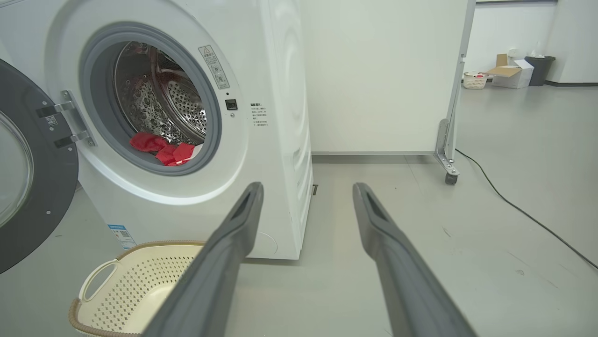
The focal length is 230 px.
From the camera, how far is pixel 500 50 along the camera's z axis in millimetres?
2685

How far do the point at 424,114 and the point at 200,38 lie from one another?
98.7 cm

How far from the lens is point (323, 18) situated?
914mm

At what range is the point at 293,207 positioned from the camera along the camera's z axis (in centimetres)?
61.1

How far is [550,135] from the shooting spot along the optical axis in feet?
4.363

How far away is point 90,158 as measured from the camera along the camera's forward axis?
0.599 m

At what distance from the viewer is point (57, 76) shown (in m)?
0.506

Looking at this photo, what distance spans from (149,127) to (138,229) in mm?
366

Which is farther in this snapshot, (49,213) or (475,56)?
(475,56)

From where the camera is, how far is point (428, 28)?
2.876 ft

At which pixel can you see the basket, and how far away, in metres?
[135,285], 0.618 metres

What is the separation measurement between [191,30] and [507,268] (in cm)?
99.4

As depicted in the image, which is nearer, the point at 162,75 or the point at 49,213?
the point at 49,213

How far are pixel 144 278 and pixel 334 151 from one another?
0.946 meters

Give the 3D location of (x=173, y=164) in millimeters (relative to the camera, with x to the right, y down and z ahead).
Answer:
(-320, -51, 600)

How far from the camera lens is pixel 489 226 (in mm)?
781

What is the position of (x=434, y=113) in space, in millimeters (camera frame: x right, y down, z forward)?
(633, -317, 1033)

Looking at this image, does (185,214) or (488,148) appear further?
(488,148)
